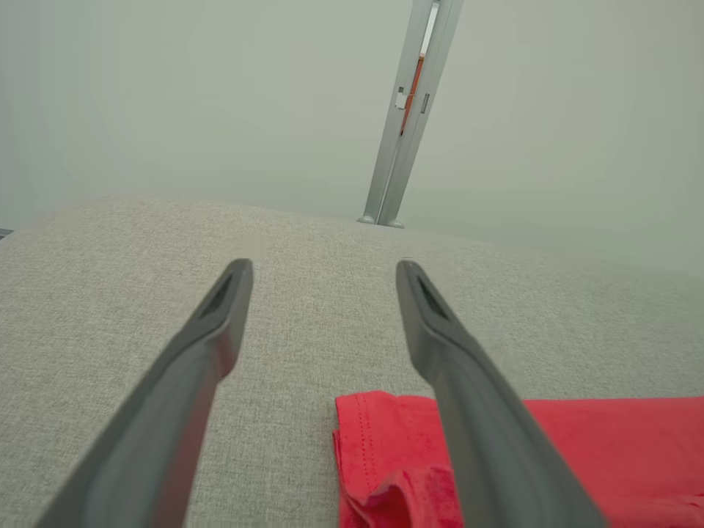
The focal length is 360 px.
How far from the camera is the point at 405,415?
21.8cm

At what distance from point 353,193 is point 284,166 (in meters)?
0.155

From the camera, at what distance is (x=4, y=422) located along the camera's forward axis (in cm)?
17.4

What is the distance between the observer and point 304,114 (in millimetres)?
670

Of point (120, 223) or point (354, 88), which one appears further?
point (354, 88)

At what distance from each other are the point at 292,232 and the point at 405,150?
0.409m

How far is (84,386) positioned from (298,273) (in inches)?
7.31

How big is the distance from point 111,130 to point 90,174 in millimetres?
116

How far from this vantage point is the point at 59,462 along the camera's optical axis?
0.167 metres

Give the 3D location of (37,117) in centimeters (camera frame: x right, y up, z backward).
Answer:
(-62.5, 29.3, -62.6)

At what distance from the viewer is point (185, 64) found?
0.605 meters

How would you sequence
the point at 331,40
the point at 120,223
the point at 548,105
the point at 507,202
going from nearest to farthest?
the point at 120,223 → the point at 331,40 → the point at 548,105 → the point at 507,202

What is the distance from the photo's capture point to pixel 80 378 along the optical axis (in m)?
0.205

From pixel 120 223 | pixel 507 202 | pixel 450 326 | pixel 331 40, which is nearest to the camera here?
pixel 450 326

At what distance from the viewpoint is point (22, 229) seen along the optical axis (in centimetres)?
33.8

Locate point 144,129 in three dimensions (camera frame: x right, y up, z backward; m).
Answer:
(-0.410, 0.268, -0.659)

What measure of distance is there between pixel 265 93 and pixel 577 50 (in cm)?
55.5

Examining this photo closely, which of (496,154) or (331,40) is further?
(496,154)

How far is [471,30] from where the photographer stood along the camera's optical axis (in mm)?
612

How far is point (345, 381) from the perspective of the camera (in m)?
0.245

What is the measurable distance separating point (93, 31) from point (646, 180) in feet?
3.651

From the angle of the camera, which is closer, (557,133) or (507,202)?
(557,133)

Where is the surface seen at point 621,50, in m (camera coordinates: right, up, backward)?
(0.471, 0.373, -0.644)
